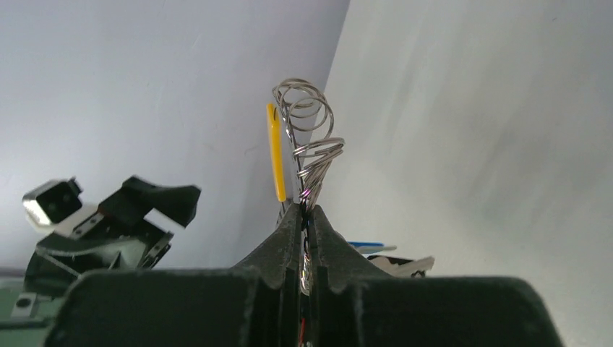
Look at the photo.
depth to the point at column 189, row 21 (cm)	61
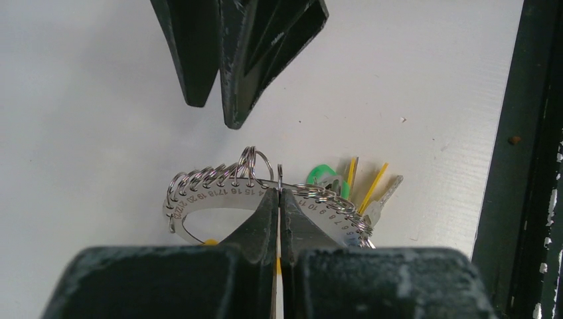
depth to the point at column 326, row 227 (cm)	18
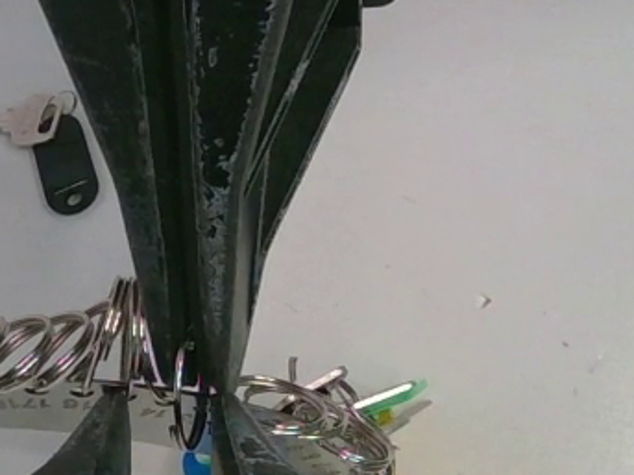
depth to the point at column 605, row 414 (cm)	25
